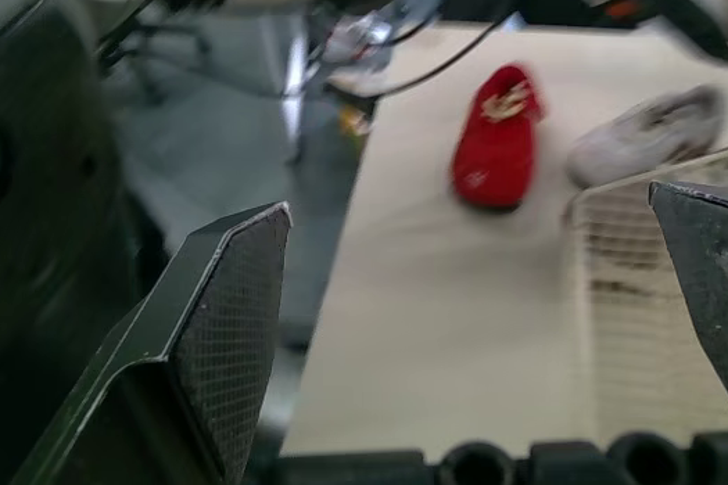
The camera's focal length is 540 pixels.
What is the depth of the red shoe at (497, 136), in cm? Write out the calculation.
Real span ≈ 6.6 cm
Edge pixels: (466, 126), (535, 149)
Apparent span = √((535 − 466)² + (149 − 126)²) = 73 px
Depth = focal length × real span / apparent span = 540 × 6.6 / 73 = 48.8 cm
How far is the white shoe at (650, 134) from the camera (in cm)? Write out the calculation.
Real span ≈ 14.0 cm
Edge pixels: (568, 159), (725, 113)
Apparent span = √((725 − 568)² + (159 − 113)²) = 164 px
Depth = focal length × real span / apparent span = 540 × 14.0 / 164 = 46.1 cm
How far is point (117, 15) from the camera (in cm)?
27.5
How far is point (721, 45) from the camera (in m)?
0.38
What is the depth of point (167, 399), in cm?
6.1
